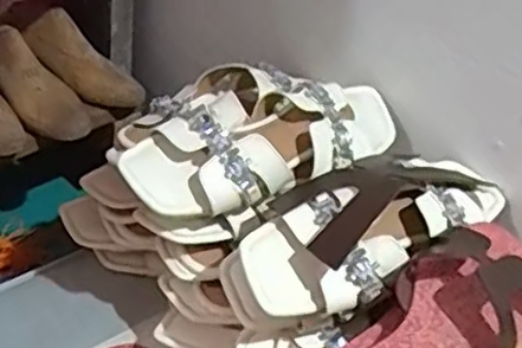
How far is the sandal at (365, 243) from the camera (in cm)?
60.4
